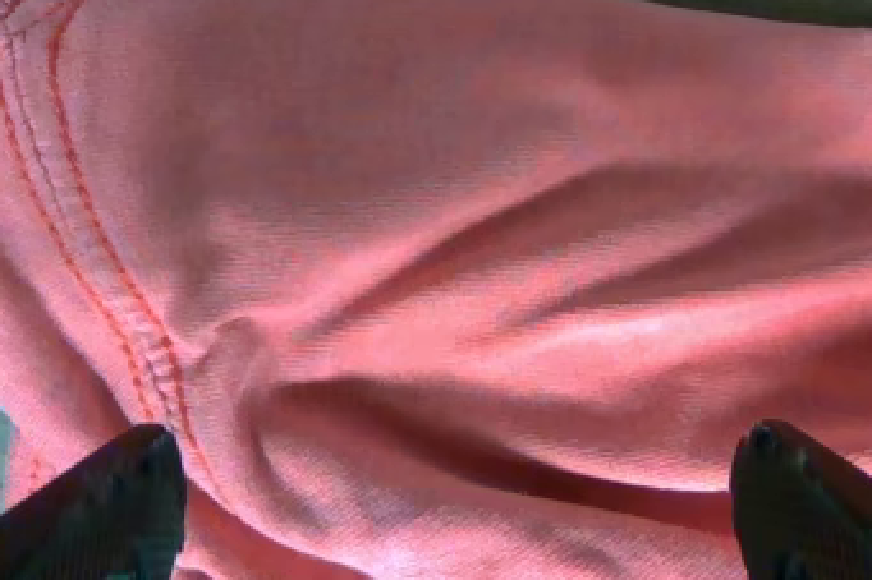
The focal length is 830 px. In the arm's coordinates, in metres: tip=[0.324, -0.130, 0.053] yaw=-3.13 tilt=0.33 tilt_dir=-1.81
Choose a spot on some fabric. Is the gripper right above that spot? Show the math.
Fabric: at (451, 236)
Going straight down, the gripper lands at: (431, 332)
Offset right in the picture ~ 0.003 m
Offset up in the picture ~ 0.017 m
Picture right, in the arm's axes = (cos(yaw), sin(yaw)) = (cos(-3.13), sin(-3.13)) = (-1.000, -0.012)
Picture up, in the arm's axes = (-sin(yaw), cos(yaw)) = (0.012, -1.000)
Move = offset right * picture right + offset up * picture up = 0.003 * (-1.000, -0.012) + 0.017 * (0.012, -1.000) = (-0.003, -0.017) m
Goal = tip + move = (0.324, -0.130) + (-0.003, -0.017) = (0.321, -0.147) m
Length of the move = sqrt((-0.003)**2 + (-0.017)**2) = 0.017 m
Lined up (within 0.02 m)? 0.017 < 0.02, so yes
